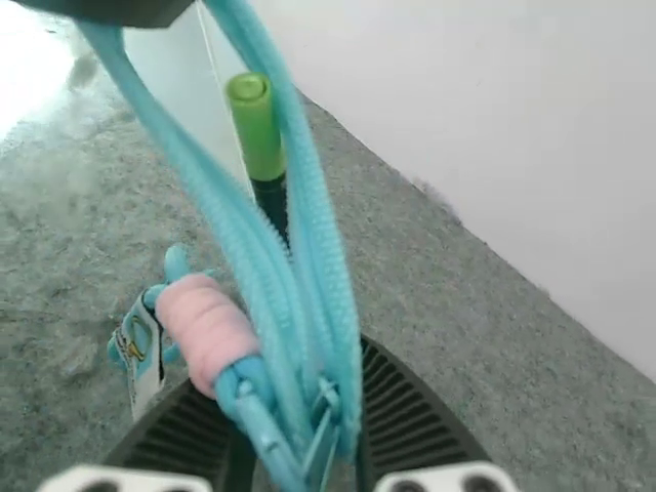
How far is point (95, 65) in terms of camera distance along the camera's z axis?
41.1cm

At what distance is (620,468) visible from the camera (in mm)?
332

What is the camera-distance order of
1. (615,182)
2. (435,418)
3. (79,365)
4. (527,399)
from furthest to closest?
(615,182)
(527,399)
(79,365)
(435,418)

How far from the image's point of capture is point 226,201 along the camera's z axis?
9.9 cm

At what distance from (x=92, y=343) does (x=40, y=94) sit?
0.227m

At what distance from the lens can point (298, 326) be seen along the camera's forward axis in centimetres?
9.7

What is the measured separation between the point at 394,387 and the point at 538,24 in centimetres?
40.3

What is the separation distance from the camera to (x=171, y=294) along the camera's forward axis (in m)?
0.106

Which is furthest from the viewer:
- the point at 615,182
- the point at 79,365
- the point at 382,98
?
the point at 382,98

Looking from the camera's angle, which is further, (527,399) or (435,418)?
(527,399)

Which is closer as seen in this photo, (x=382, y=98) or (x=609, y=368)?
(x=609, y=368)

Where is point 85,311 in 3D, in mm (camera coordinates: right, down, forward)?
(-142, 36, 262)

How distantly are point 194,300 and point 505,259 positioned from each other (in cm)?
40.2

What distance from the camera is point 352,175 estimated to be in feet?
1.474

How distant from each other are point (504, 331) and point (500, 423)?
0.283ft

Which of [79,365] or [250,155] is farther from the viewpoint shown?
[79,365]

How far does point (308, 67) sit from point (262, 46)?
48.0 cm

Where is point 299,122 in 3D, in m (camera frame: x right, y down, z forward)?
(-0.008, -0.028, 0.104)

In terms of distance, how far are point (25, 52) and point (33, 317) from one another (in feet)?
0.863

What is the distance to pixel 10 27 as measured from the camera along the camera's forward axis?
404mm

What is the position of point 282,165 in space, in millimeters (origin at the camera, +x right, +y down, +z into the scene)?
(-13, -19, 110)

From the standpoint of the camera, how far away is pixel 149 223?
31.8 cm

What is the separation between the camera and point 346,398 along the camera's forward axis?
0.311 feet
